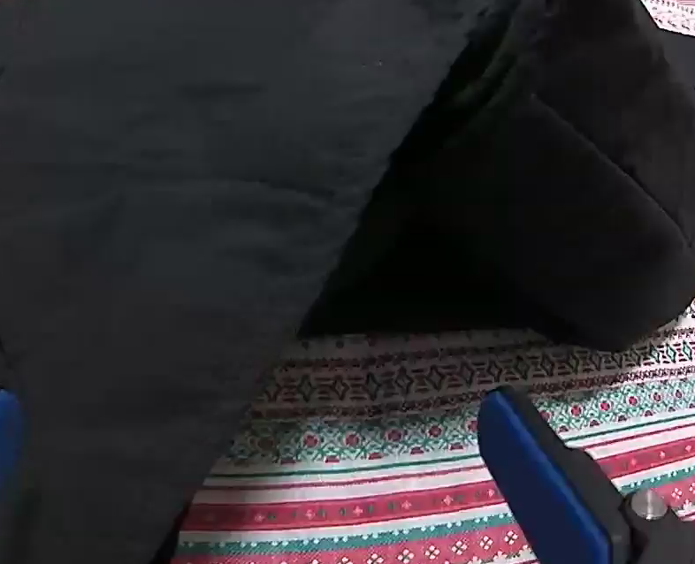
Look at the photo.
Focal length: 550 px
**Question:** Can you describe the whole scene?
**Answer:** Dark, soft-looking material fills much of the view, lying over a cloth with red, green and white patterned bands. Parts of a gripper with blue pads show at the lower left and lower right edges.

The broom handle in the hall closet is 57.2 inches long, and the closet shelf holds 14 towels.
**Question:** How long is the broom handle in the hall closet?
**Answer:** The broom handle is 57.2 inches long.

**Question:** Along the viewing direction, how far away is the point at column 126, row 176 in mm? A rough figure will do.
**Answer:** 294

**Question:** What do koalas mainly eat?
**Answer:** Eucalyptus leaves

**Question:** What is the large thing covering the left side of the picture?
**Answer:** It looks like a piece of plain dark grey or black fabric.

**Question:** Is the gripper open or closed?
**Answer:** The gripper is open, with its jaws spread wide apart.

